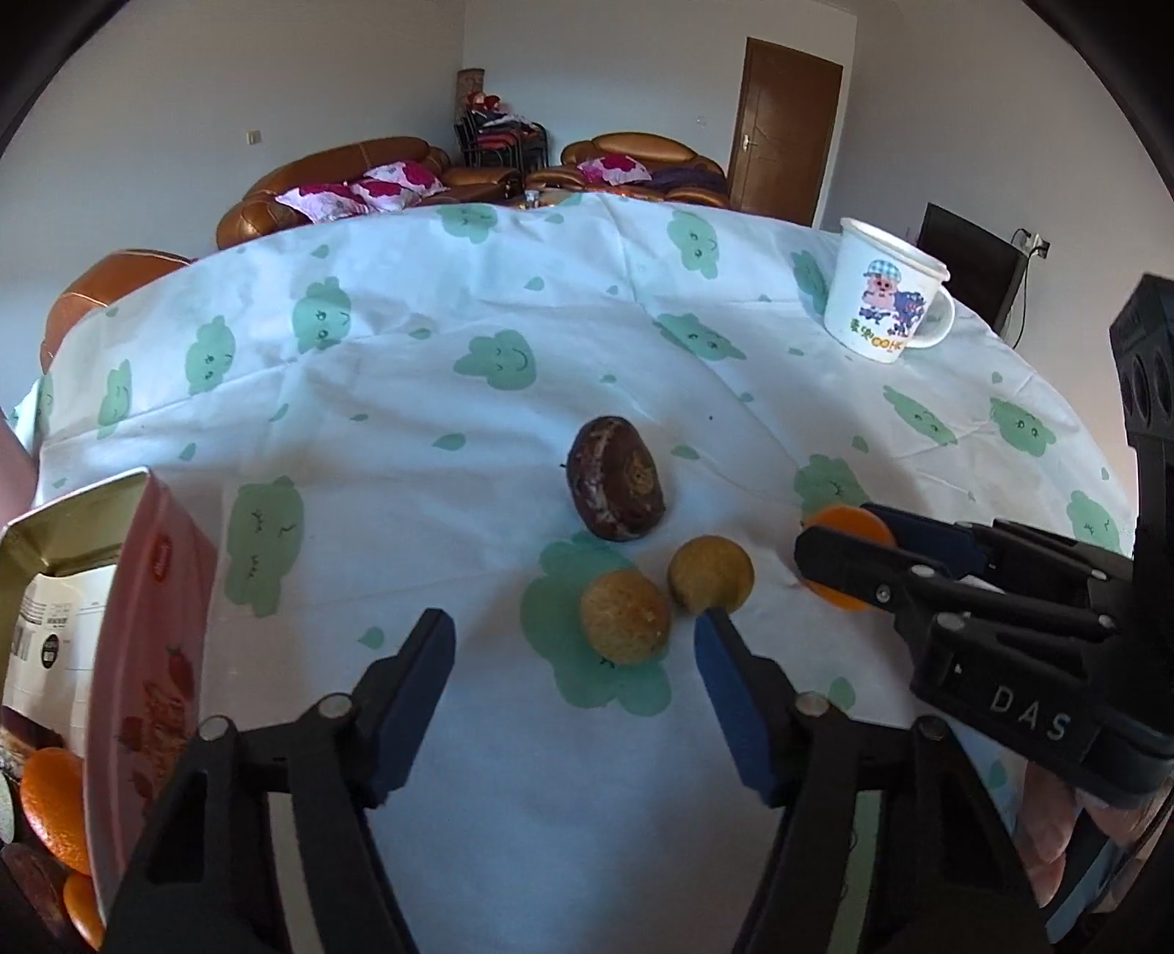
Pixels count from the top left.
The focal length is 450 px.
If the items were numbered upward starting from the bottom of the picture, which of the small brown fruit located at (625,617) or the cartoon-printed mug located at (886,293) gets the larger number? the cartoon-printed mug
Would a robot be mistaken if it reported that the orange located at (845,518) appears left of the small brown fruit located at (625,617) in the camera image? yes
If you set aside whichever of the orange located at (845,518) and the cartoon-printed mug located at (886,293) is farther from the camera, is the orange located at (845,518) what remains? yes
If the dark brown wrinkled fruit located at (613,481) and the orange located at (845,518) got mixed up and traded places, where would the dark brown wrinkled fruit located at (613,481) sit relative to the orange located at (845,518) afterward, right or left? right
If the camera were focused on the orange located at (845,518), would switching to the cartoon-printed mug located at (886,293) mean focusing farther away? yes
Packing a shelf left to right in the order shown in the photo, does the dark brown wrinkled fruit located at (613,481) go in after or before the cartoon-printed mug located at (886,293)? before
